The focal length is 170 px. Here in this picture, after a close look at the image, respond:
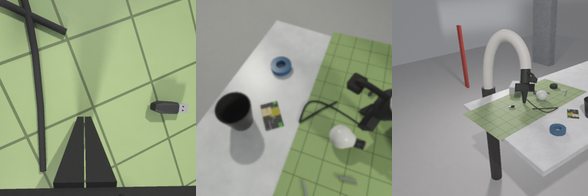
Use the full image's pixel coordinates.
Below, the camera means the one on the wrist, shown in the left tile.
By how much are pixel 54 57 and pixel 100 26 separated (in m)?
0.046

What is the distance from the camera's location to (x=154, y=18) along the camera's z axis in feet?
0.500

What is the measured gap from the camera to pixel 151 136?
6.51 inches

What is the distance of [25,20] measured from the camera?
118 mm

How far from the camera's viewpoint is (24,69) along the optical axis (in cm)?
12.5

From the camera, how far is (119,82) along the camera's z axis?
150mm

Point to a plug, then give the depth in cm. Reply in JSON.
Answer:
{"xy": [168, 107], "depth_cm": 15.1}

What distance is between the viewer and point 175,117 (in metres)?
0.171

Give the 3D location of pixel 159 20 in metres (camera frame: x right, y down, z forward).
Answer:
(0.054, -0.068, 0.154)

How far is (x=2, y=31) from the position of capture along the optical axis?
0.118 metres

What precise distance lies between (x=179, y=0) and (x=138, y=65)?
0.070 meters

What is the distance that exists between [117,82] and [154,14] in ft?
0.224

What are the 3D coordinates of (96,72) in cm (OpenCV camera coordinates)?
(-0.2, -2.1, 14.2)

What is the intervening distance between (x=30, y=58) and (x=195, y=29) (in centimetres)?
15.1

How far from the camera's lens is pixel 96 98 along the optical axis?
0.145 metres
